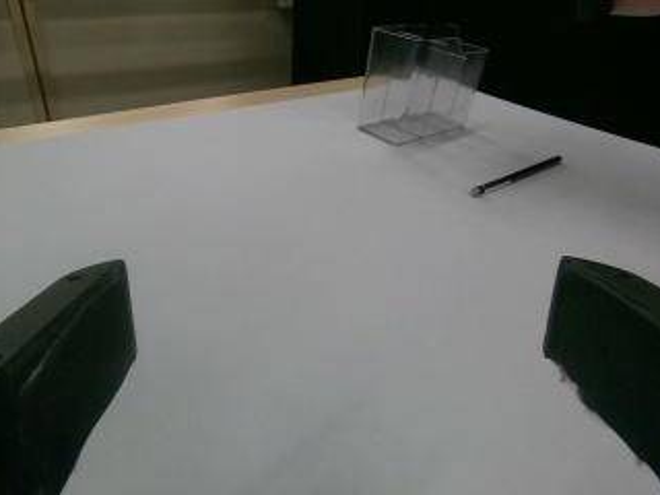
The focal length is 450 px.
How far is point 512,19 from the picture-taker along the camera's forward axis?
860mm

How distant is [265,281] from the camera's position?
259 millimetres

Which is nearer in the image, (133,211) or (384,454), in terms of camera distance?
(384,454)

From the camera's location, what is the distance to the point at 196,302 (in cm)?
23.7

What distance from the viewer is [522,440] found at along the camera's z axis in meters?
0.20

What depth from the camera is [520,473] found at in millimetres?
184

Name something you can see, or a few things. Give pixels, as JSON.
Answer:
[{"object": "clear box", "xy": [419, 83]}]

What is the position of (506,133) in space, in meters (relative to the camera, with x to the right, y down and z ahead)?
(0.200, -0.131, 0.528)

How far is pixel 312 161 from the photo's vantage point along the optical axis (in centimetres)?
40.1

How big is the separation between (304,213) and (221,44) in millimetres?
1496

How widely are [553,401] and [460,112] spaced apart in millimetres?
364

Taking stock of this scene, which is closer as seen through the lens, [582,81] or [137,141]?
[137,141]

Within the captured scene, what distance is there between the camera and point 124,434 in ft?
0.56

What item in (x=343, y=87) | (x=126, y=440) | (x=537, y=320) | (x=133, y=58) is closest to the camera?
(x=126, y=440)

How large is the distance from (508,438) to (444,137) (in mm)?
361

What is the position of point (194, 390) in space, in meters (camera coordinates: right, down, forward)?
(-0.059, 0.063, 0.192)

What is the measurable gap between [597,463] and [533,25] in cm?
84.5

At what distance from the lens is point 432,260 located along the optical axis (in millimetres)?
298
